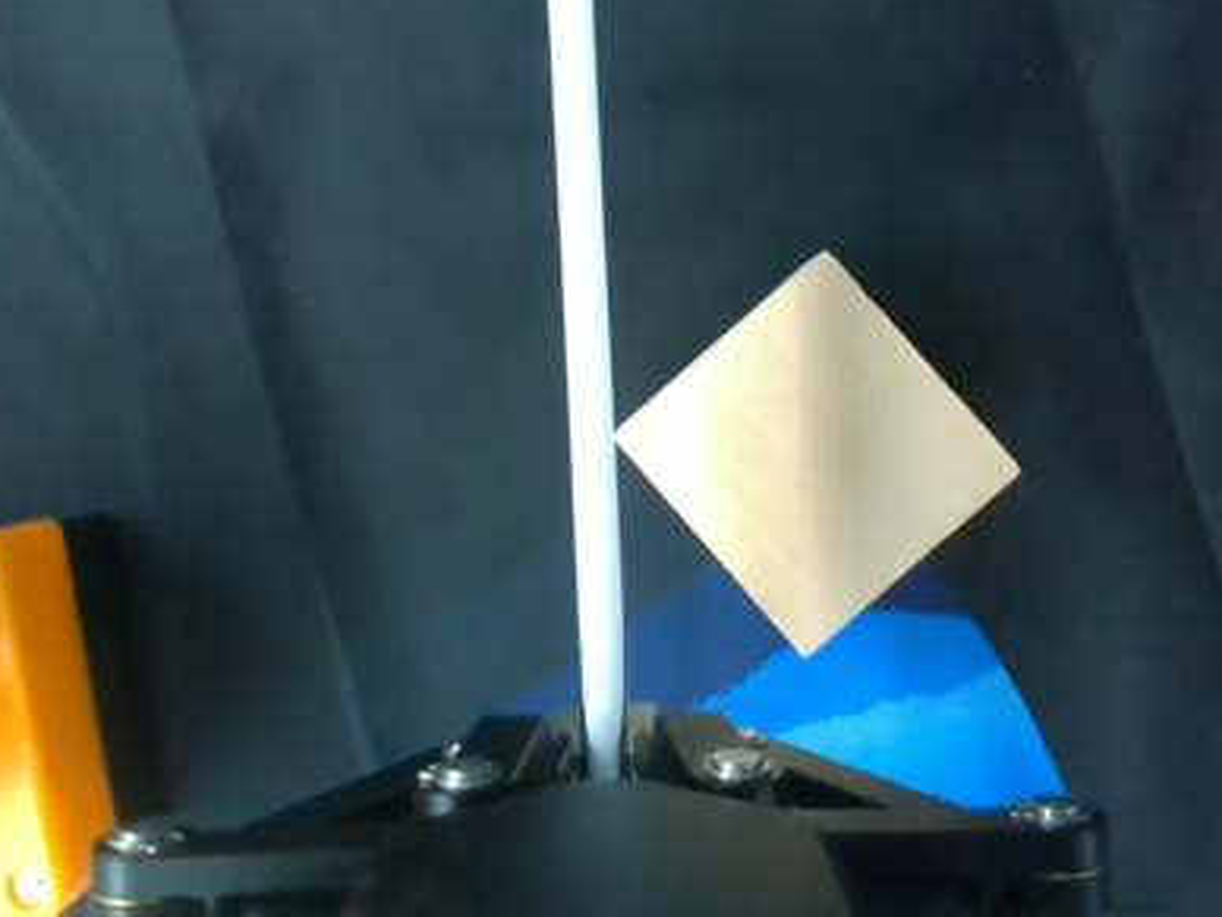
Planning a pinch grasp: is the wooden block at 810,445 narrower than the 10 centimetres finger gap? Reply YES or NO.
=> YES
